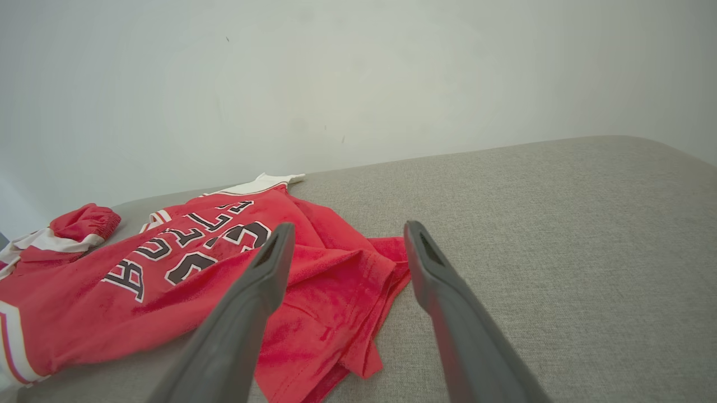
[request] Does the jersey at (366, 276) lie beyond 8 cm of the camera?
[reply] yes
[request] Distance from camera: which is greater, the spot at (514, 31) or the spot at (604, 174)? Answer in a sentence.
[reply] It would be the spot at (514, 31).
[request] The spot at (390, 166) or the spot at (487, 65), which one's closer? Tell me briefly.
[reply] the spot at (390, 166)
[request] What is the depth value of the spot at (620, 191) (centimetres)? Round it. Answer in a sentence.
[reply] It's 26 cm away.
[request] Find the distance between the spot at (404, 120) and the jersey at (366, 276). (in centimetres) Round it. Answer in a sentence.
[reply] I get 47 cm.
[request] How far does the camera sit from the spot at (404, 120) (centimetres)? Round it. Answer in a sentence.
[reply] The spot at (404, 120) sits about 57 cm away.
